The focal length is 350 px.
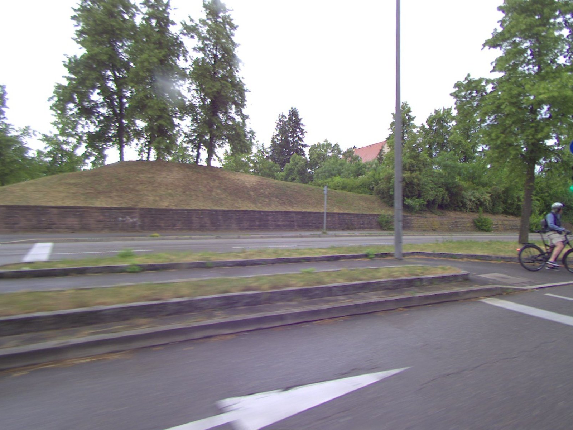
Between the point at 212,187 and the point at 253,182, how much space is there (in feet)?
13.9

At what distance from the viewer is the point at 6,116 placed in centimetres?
3368

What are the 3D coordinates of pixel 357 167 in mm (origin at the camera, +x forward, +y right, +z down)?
(39617, 7926, -5097)

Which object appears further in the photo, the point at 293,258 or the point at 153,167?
the point at 153,167

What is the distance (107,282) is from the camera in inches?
255

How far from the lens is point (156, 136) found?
2342cm

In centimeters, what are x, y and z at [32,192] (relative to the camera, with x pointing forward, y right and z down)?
(1834, -1331, -110)

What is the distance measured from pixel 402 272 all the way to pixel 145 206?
15832 millimetres

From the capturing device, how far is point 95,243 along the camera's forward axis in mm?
13504

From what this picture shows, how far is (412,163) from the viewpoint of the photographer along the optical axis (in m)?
31.7

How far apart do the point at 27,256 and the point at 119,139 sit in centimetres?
1998

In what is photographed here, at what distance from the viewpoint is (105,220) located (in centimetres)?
1758

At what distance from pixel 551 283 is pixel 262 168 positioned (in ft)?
102

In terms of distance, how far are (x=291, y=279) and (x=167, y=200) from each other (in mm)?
16422

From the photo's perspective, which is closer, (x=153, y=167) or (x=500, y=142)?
(x=500, y=142)

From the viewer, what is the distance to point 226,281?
19.6 ft

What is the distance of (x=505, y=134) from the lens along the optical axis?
39.8 ft

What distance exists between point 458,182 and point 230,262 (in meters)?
29.8

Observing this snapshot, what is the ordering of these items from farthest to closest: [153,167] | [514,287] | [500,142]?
[153,167] → [500,142] → [514,287]

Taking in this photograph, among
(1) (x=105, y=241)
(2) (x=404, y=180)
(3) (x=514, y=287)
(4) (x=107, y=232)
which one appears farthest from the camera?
(2) (x=404, y=180)

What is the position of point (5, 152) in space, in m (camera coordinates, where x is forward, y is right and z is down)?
(31.72, -25.52, -5.45)

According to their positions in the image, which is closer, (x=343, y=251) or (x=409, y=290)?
(x=409, y=290)

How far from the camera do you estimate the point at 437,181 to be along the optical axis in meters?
31.6
